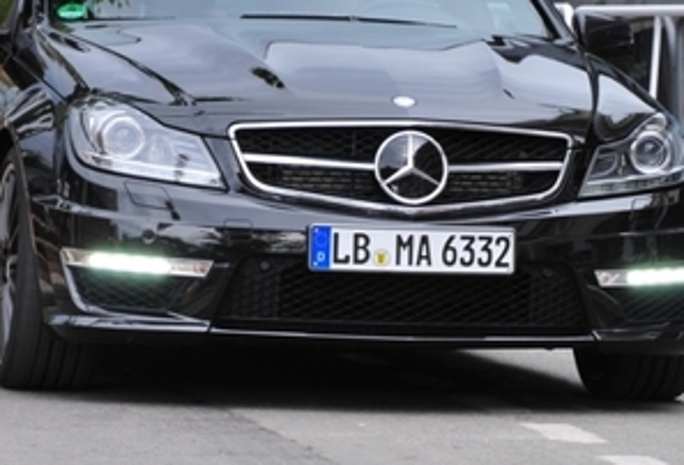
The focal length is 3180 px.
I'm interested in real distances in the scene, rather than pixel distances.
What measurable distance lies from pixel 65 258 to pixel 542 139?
4.32 ft

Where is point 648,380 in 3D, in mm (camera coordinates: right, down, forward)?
(879, 426, 9142)

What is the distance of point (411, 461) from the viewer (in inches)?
302

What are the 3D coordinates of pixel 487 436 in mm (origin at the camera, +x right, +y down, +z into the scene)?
(375, 526, 8238)

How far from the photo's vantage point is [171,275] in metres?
8.40

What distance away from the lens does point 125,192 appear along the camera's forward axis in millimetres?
8392

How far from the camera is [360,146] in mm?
8411

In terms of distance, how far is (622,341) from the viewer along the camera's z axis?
28.6ft

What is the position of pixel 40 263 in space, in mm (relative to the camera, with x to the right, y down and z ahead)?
(-814, 84, 8612)

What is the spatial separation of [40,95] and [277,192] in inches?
33.1

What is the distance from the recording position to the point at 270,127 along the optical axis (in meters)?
8.41

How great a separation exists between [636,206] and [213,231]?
1183 mm

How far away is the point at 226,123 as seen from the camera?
8423 mm

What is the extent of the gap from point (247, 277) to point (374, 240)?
1.14ft

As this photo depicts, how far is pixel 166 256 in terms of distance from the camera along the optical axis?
8.38 m

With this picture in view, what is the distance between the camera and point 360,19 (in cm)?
953

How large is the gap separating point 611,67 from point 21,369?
6.40ft

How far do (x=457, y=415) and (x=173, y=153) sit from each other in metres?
1.08
